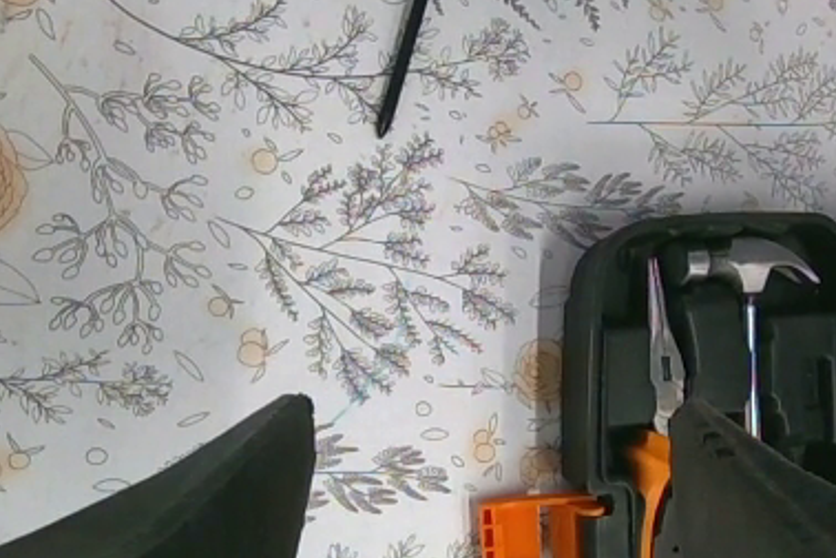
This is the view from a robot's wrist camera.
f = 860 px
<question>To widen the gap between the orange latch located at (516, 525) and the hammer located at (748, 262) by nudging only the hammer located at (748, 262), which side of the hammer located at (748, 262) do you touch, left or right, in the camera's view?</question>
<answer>left</answer>
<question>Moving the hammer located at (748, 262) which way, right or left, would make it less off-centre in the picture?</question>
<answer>left</answer>
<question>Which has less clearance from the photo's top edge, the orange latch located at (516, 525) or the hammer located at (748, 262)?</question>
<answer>the hammer</answer>
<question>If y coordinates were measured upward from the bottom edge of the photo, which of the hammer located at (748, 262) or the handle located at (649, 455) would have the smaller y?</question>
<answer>the handle</answer>
